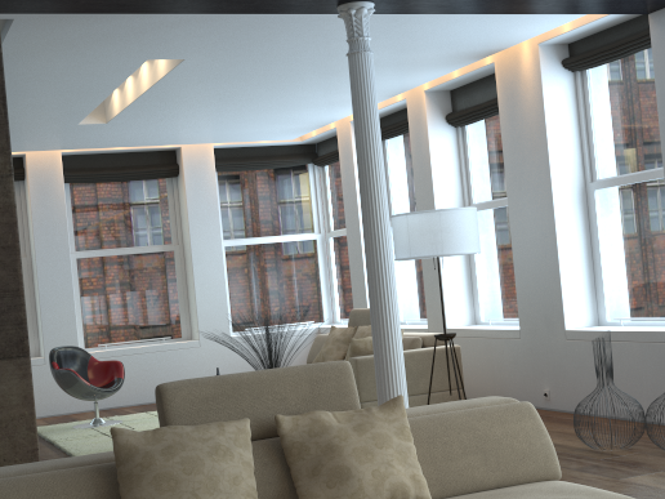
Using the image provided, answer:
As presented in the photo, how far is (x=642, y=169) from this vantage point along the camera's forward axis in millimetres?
8758

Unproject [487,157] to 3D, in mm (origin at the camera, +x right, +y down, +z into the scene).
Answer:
(1476, -868, 10874)

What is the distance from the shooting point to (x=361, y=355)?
9682 millimetres

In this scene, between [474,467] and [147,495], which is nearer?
[147,495]

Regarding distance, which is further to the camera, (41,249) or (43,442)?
(41,249)

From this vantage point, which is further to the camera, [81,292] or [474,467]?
[81,292]

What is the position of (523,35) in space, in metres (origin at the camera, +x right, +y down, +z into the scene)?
(1.48, -1.65, 8.85)

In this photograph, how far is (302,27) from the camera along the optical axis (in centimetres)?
785

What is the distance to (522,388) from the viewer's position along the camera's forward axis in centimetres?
990

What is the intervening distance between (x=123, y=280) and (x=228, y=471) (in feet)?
32.5

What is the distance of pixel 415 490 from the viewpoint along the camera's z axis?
13.6 feet

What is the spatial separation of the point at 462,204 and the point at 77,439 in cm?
430

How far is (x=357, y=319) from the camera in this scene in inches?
441

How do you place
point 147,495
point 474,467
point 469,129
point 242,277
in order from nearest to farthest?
point 147,495 < point 474,467 < point 469,129 < point 242,277

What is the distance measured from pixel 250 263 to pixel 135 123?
3.31m

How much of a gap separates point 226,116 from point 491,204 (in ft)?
9.37

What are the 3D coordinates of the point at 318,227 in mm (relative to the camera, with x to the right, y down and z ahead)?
(-173, -280, 14691)

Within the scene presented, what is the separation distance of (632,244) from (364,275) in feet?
14.6

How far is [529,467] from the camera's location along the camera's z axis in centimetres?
454

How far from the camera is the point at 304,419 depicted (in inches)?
169

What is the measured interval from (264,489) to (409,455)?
55 cm

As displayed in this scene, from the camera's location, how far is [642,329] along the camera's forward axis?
8.47 metres

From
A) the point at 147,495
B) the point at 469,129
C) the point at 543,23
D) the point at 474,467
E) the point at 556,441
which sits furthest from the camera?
the point at 469,129
